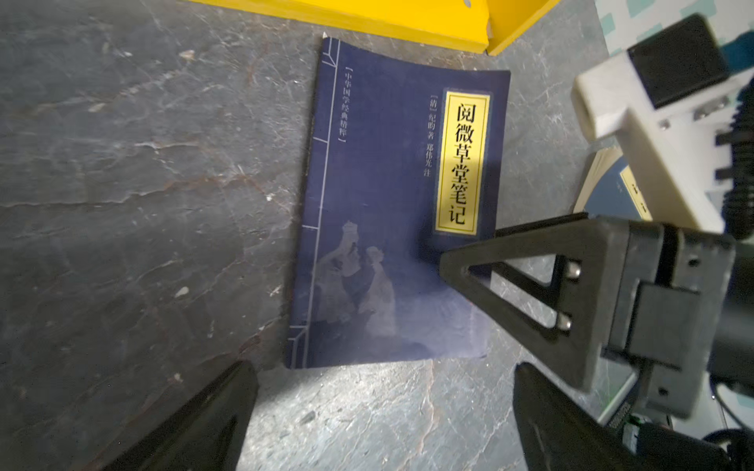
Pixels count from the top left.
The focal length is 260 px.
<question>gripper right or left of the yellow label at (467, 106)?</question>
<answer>left</answer>
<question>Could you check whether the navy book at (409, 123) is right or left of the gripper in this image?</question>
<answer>right</answer>
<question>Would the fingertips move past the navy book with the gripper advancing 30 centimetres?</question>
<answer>yes</answer>
